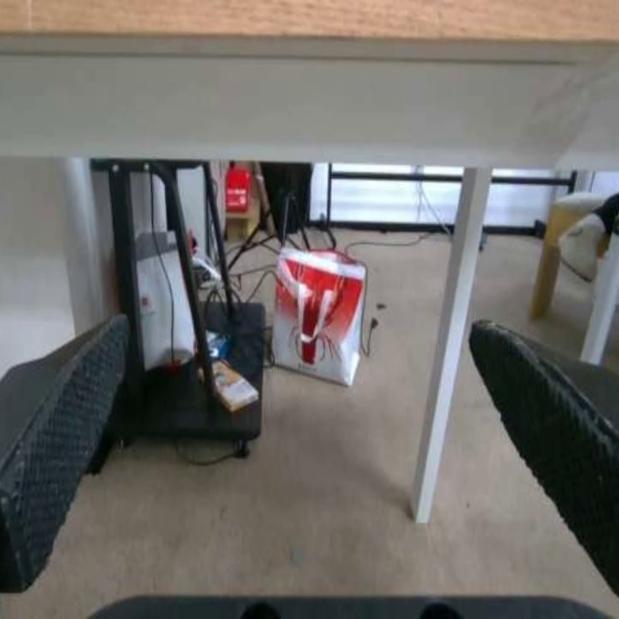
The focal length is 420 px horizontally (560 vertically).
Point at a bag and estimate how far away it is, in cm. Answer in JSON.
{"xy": [319, 291], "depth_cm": 134.5}
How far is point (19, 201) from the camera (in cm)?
86.8
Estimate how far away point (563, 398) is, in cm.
8.5
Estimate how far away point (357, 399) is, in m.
1.349
